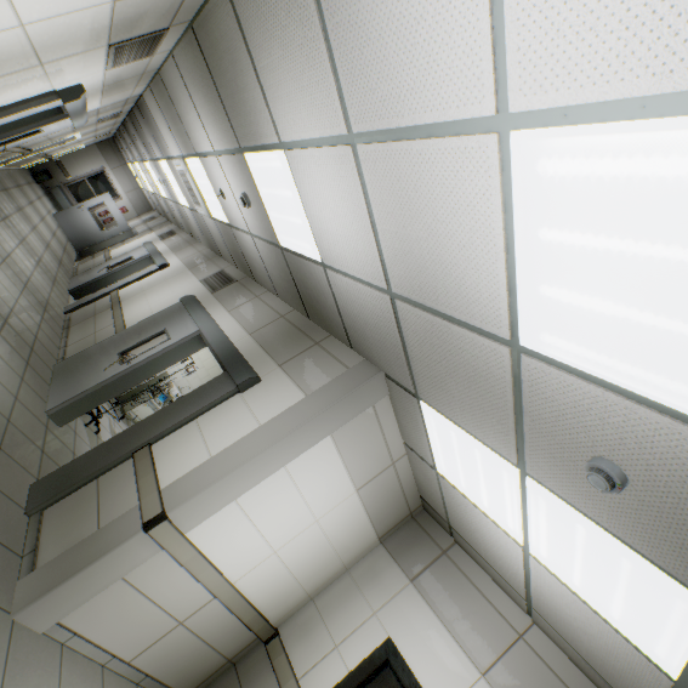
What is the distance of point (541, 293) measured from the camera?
1.62m

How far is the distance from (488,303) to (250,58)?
2.33m

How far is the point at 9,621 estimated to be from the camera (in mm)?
2586

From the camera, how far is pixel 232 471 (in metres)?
3.14

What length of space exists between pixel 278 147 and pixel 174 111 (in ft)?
10.1

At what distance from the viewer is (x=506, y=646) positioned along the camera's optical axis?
362 centimetres

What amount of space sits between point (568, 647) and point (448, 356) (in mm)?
2890

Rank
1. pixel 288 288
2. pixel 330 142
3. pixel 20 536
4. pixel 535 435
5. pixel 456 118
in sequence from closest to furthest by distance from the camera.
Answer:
1. pixel 456 118
2. pixel 535 435
3. pixel 330 142
4. pixel 20 536
5. pixel 288 288

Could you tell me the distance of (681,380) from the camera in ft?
4.36

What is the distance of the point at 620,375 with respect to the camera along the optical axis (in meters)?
1.51

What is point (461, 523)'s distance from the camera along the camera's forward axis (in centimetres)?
397

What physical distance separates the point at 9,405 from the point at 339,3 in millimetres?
4829

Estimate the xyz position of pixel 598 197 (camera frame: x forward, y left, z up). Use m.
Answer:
(1.24, -0.80, 0.46)

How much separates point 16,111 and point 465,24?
14.4ft

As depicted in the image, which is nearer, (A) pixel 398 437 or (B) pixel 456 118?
(B) pixel 456 118

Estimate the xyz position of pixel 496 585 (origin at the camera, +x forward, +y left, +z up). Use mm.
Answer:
(4026, -1569, -2488)

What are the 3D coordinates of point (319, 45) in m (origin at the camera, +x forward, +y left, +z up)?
(1.98, 0.13, 1.51)

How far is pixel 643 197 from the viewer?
1.14m

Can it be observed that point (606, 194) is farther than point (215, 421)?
No

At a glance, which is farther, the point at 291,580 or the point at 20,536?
the point at 291,580

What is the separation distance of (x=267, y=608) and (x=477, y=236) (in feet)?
13.9

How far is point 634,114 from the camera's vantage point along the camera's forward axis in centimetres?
107

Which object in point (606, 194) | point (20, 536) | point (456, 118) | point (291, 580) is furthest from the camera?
point (291, 580)
